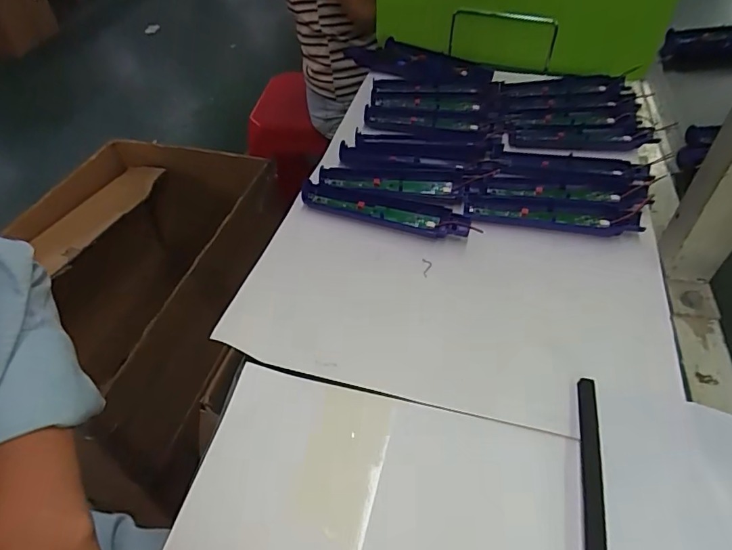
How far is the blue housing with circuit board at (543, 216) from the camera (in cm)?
50.5
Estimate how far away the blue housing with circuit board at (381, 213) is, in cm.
50.9
